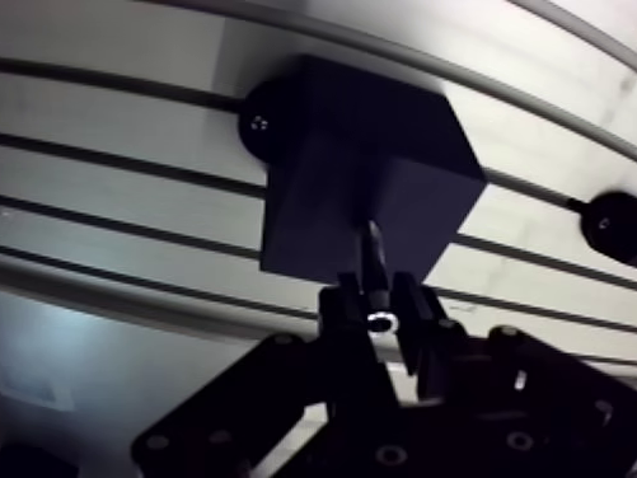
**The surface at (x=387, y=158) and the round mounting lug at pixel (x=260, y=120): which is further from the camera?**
the round mounting lug at pixel (x=260, y=120)

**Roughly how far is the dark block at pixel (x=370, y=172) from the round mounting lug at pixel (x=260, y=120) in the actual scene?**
7.4cm

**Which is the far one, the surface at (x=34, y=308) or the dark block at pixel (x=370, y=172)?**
the surface at (x=34, y=308)

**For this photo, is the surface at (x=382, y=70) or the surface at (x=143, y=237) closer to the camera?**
the surface at (x=382, y=70)

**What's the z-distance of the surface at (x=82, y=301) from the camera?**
32.6cm

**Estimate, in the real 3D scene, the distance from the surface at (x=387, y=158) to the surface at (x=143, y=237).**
18.2cm

